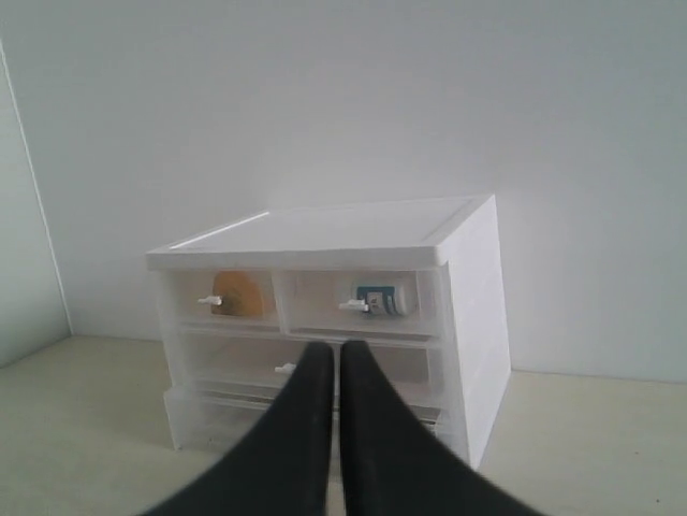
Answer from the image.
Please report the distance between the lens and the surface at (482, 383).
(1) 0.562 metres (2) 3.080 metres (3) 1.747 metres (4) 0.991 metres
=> 1
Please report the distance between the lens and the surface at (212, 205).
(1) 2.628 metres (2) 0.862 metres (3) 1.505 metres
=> 2
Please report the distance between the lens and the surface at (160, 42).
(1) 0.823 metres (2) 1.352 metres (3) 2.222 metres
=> 1
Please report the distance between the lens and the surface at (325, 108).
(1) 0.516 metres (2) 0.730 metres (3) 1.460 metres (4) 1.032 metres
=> 2
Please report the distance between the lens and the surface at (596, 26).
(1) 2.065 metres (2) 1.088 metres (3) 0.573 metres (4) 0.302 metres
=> 3
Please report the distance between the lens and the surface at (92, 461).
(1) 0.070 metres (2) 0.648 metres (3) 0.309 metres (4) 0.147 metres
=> 2
